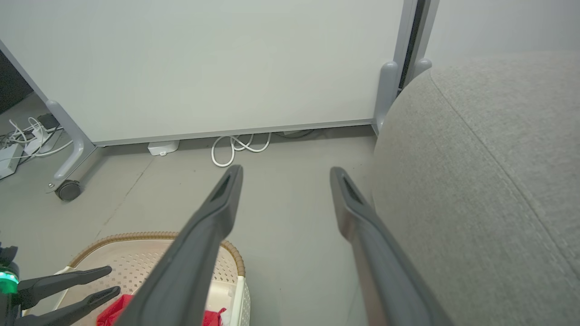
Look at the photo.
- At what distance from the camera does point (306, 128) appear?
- approx. 673 mm
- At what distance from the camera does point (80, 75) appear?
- approx. 561 mm
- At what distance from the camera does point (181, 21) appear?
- approx. 476 mm
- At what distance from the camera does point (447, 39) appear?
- approx. 489 mm
